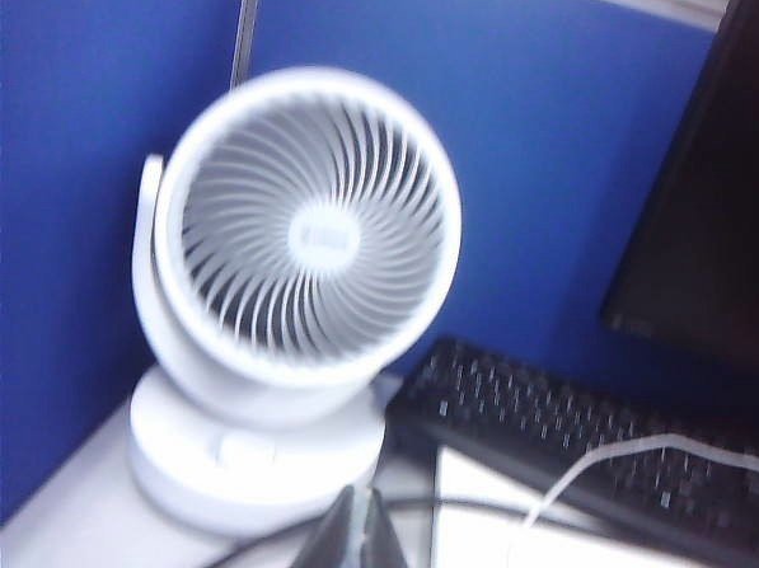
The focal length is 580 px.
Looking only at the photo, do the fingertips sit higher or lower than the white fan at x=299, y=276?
lower

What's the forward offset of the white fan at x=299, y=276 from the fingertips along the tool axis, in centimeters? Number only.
28.7

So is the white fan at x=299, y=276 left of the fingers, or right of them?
left

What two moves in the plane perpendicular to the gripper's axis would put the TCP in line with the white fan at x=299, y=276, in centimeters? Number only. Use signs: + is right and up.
-7.7, -12.5

